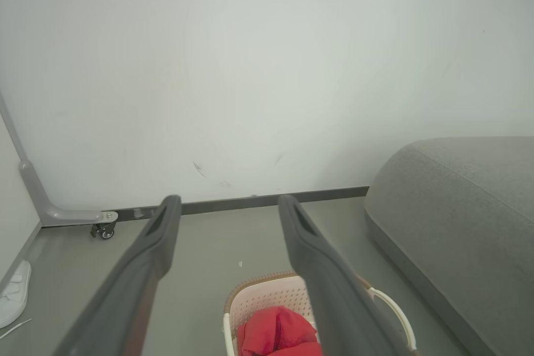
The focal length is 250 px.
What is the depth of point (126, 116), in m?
0.632
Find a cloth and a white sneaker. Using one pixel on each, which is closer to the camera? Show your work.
Cloth: pixel (276, 334), depth ≈ 42.1 cm
White sneaker: pixel (9, 306), depth ≈ 50.3 cm
Compare the depths: 42.1 < 50.3
Closer to the camera: cloth
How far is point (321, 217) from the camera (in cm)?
84.6
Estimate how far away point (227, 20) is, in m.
0.561
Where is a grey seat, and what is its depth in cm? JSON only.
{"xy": [462, 199], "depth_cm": 45.7}
